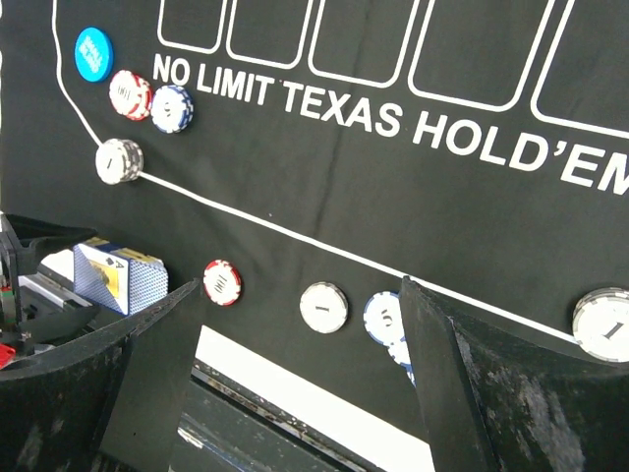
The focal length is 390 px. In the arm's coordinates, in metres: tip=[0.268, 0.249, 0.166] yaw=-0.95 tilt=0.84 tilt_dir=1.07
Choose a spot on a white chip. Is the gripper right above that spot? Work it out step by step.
White chip: at (324, 310)
Spot straight below the gripper: (399, 239)
Offset right in the image ~ -0.056 m
Offset up in the image ~ -0.058 m
Image right, in the arm's axes = (cos(yaw), sin(yaw)) = (cos(-0.95), sin(-0.95)) = (0.582, -0.813)
Image up, in the arm's axes = (-sin(yaw), cos(yaw)) = (0.813, 0.582)
Move = offset right * image right + offset up * image up = -0.056 * (0.582, -0.813) + (-0.058) * (0.813, 0.582) = (-0.080, 0.012) m
Target = tip + move = (0.268, 0.249) + (-0.080, 0.012) = (0.188, 0.261) m
Distance to move = sqrt((-0.080)**2 + 0.012**2) = 0.081 m
Lined up (within 0.02 m)? 0.081 >= 0.02, so no
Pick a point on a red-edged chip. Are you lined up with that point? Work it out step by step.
Red-edged chip: at (221, 279)
Spot straight below the gripper: (399, 239)
Offset right in the image ~ -0.160 m
Offset up in the image ~ -0.044 m
Image right, in the arm's axes = (cos(yaw), sin(yaw)) = (cos(-0.95), sin(-0.95)) = (0.582, -0.813)
Image up, in the arm's axes = (-sin(yaw), cos(yaw)) = (0.813, 0.582)
Move = offset right * image right + offset up * image up = -0.160 * (0.582, -0.813) + (-0.044) * (0.813, 0.582) = (-0.129, 0.104) m
Target = tip + move = (0.268, 0.249) + (-0.129, 0.104) = (0.139, 0.353) m
Distance to move = sqrt((-0.129)**2 + 0.104**2) = 0.166 m
Lined up (within 0.02 m)? 0.166 >= 0.02, so no
